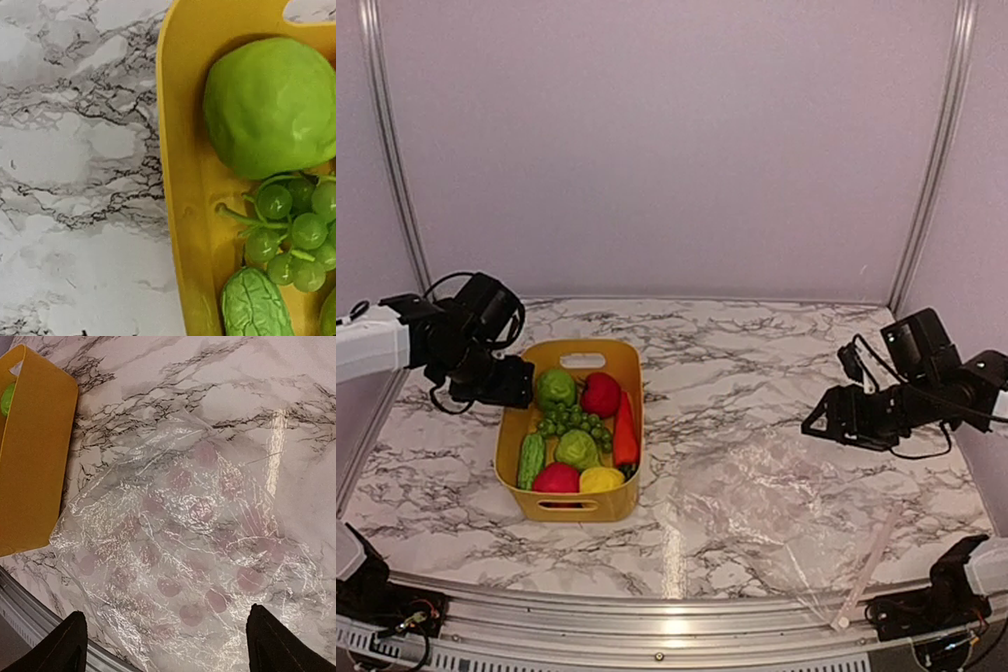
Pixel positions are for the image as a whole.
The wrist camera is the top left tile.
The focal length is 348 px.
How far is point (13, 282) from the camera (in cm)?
21.4
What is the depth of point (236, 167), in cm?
17.2
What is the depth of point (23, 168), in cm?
22.1
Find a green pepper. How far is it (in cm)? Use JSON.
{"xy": [275, 106], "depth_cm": 14.7}
